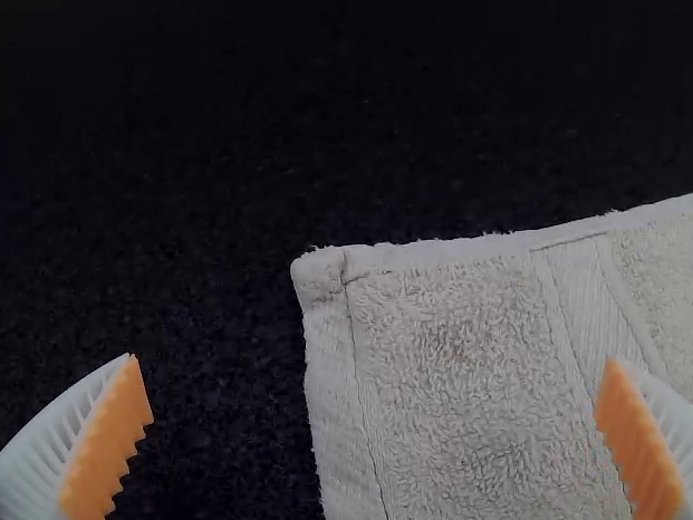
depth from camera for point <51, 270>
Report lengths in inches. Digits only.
6.0
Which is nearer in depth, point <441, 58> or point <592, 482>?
point <592, 482>
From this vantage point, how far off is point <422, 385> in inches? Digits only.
5.3
